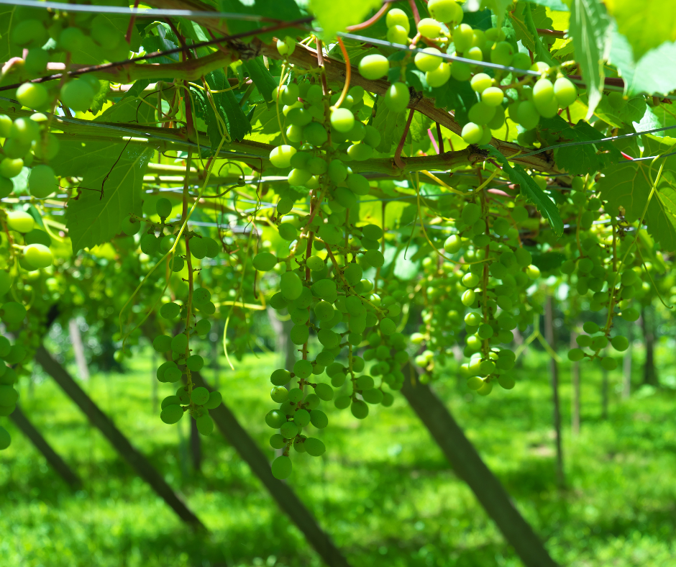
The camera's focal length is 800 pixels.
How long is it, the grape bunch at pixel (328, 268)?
288 mm
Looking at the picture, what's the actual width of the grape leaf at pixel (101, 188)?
97 mm
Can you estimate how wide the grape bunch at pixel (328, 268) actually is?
99 mm
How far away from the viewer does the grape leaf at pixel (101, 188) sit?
736 mm
